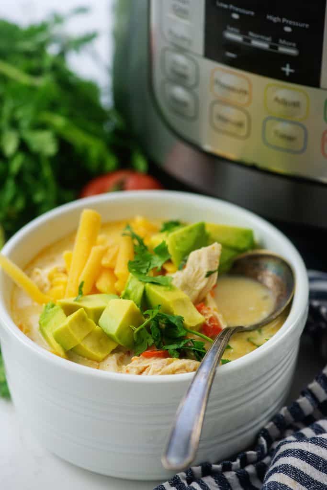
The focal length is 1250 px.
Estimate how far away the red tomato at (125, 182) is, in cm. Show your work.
Edge pixels: (81, 193), (160, 184)
Physical size ≈ 4.6 cm
Apparent size = √((160 − 81)² + (193 − 184)²) = 80 px
Distance from the camera = focal length × physical size ÷ apparent size = 1250 × 4.6 ÷ 80 = 71.9 cm
